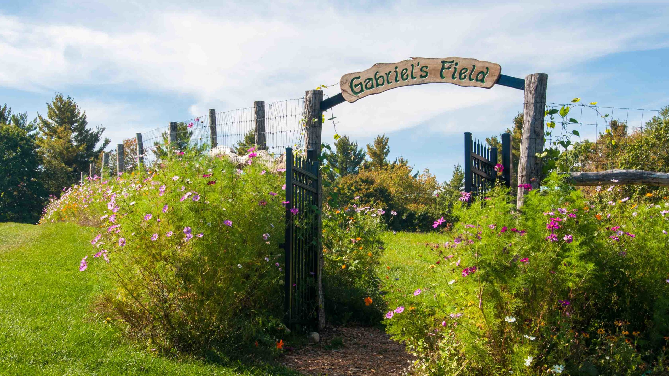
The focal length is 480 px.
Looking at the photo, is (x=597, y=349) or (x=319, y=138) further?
(x=319, y=138)

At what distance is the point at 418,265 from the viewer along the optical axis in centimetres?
709

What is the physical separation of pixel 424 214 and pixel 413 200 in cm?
1254

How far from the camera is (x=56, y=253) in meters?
6.97

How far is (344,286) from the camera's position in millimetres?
5172

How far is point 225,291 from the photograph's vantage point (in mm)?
3488

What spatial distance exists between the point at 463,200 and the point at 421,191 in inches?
981

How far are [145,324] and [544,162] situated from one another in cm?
351

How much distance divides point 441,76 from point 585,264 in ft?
7.13

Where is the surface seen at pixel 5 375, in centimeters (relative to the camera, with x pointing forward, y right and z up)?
(300, -206, -118)

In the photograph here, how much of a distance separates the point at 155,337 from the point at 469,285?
227cm

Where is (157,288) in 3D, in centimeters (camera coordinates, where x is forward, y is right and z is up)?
(348, -129, -73)

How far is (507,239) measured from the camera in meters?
3.16

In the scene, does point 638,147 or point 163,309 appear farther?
point 638,147

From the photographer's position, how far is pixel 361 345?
4.37 meters

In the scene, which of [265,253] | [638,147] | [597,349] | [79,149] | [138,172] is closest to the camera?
[597,349]

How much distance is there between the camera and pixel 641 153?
13.0 metres

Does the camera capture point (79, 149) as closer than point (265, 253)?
No

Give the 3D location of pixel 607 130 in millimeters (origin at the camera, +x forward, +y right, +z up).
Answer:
(4449, 2534, 535)

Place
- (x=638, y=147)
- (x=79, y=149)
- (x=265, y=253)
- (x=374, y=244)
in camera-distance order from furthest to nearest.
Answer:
1. (x=79, y=149)
2. (x=638, y=147)
3. (x=374, y=244)
4. (x=265, y=253)

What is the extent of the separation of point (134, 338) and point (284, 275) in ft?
4.29

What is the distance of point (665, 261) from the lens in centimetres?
350

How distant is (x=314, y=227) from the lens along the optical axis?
15.4 ft
